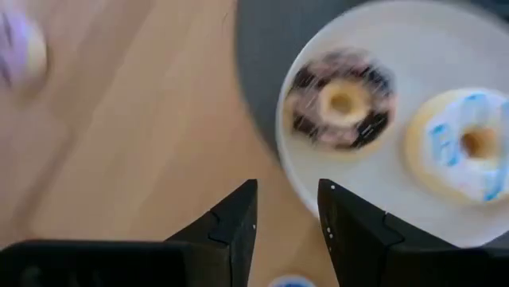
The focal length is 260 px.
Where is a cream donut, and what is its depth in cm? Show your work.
Pixel: (456, 140)
Edges: (456, 90), (456, 198)
Span in the image = 198 - 90 = 108 px
Actual span: about 8.5 cm
Depth = focal length * actual span / span in the image = 260 * 8.5 / 108 = 20.5 cm
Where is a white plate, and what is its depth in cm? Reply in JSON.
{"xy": [437, 41], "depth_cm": 20.9}
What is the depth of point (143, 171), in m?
0.24
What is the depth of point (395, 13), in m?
0.21
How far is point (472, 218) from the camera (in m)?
0.19
